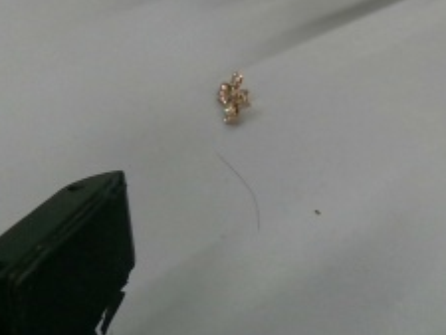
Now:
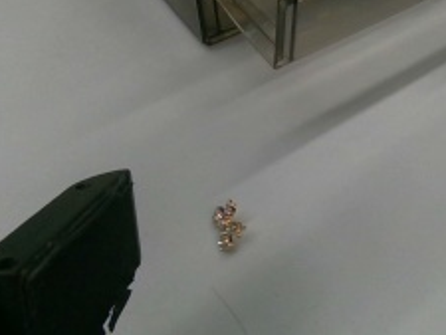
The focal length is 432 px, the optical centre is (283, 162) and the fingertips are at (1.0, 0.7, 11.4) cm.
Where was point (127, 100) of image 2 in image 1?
out of view
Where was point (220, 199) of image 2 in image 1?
[224, 77]
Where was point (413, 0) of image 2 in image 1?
out of view
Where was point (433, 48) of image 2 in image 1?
out of view
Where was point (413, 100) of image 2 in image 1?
[412, 10]
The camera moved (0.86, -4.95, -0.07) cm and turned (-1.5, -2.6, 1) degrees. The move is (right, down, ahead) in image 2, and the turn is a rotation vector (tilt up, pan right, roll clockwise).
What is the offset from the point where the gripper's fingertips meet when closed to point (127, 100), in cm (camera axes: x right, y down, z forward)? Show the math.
Same point in image 1: out of view, so can't triangulate
Depth ≈ 19.3 cm
Right of the camera = (x - centre x) · depth / focal length = (127 - 283) · 19.3 / 432 = -7.0 cm
Down from the camera = (y - centre y) · depth / focal length = (100 - 162) · 19.3 / 432 = -2.8 cm
Offset = (right, down, depth) - fingertips = (-7.0, -2.8, 19.3) - (1.0, 0.7, 11.4) = (-8.0, -3.5, 7.9) cm
Is that point where the fingertips would close? no
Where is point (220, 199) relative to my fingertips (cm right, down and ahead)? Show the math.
Same point in image 1: (224, 77)
Lens distortion: small
Corrected for the turn = (224, 77) rotated by (1.5, 2.6, -1) degrees = (242, 67)
Disparity in y = 67 - 199 = -132 px
Pixels from centre = 67 - 162 = -95 px
Depth = (focal length · move down - pixels from centre · move ahead) / disparity = (432 · (-4.95) - (-95) · (-0.07)) / (-132) = (-2138.4 - 6.65) / (-132) = -2145.05 / (-132) = 16.3 cm
Right of the camera = (x - centre x) · depth / focal length = (220 - 283) · 16.3 / 432 = -2.4 cm
Down from the camera = (y - centre y) · depth / focal length = (199 - 162) · 16.3 / 432 = 1.4 cm
Offset = (right, down, depth) - fingertips = (-2.4, 1.4, 16.3) - (1.0, 0.7, 11.4) = (-3.4, 0.7, 4.9) cm
Is that point where the fingertips would close? no
